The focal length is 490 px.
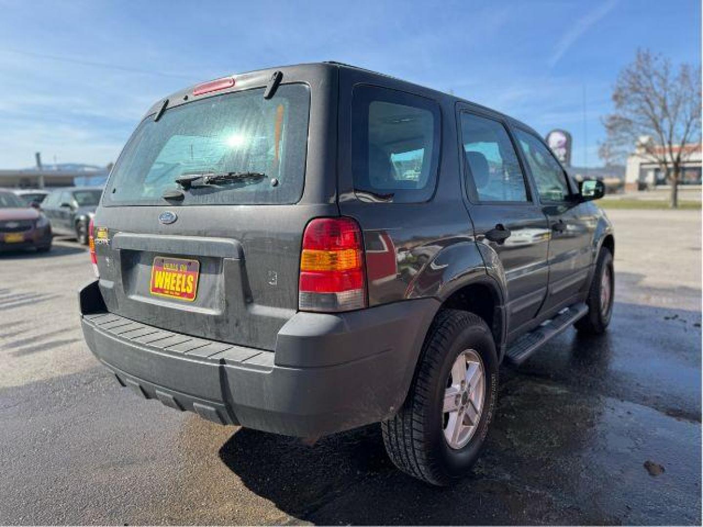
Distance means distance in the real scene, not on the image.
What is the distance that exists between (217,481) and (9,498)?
0.97 metres

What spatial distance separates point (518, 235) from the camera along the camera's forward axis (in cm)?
313

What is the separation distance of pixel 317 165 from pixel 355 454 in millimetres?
1668

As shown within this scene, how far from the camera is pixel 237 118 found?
228 cm

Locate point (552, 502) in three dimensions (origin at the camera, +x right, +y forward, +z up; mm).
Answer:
(948, 2320, -1127)

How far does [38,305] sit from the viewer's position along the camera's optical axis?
6.12 meters

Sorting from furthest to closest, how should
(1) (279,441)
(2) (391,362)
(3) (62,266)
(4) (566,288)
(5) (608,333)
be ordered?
(3) (62,266) → (5) (608,333) → (4) (566,288) → (1) (279,441) → (2) (391,362)

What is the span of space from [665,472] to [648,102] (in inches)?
1283

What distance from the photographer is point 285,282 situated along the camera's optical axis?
6.52ft

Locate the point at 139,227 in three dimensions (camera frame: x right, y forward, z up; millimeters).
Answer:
(-1085, 2521, 186)

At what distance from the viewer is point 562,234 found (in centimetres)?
387

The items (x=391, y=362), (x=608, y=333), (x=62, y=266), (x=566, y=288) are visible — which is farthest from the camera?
(x=62, y=266)

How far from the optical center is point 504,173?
328cm

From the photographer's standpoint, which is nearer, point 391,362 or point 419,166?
point 391,362

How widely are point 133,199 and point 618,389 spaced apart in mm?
3558

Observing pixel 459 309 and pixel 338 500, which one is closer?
pixel 338 500

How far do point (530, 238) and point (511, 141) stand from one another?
718 mm

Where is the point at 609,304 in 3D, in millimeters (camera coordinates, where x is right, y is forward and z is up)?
(2745, 5223, -438)

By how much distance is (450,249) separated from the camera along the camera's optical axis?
7.86 ft

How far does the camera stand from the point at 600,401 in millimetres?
3441

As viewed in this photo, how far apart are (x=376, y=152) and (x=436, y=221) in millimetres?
444

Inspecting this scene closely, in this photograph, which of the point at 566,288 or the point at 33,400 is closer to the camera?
the point at 33,400

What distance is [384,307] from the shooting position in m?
2.02
